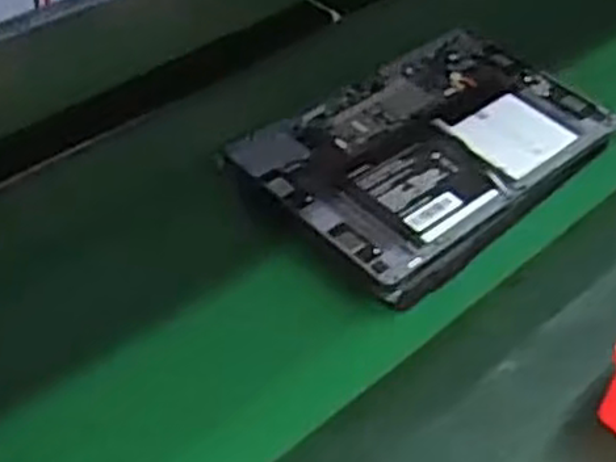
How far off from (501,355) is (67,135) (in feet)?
1.223

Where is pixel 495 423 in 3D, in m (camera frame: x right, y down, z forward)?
(0.108, 0.111, 0.530)

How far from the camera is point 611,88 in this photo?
32.24 inches

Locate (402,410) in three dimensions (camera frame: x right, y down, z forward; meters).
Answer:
(0.056, 0.105, 0.543)

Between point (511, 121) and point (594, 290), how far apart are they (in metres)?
0.165

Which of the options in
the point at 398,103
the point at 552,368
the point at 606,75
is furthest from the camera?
the point at 606,75

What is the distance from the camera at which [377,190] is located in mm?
641

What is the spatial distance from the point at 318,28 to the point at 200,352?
1.229 ft

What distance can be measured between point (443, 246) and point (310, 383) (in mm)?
126

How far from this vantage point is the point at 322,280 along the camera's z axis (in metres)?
0.604

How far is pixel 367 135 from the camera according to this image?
2.253 ft

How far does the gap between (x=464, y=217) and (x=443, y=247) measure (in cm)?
3.4

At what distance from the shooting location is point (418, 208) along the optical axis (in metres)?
0.629

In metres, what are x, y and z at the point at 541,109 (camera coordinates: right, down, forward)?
(0.182, -0.094, 0.712)

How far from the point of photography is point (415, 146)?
68.0cm

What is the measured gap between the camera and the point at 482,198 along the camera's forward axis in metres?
0.635

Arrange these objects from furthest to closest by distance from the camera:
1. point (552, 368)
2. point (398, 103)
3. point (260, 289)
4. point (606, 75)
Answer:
point (606, 75)
point (398, 103)
point (260, 289)
point (552, 368)

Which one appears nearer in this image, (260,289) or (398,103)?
(260,289)

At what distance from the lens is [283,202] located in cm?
63.0

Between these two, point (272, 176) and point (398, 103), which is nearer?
point (272, 176)

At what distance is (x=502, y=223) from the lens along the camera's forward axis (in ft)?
2.075

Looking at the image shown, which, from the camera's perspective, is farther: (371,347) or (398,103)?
(398,103)

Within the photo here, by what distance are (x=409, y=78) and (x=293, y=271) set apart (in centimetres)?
21.6
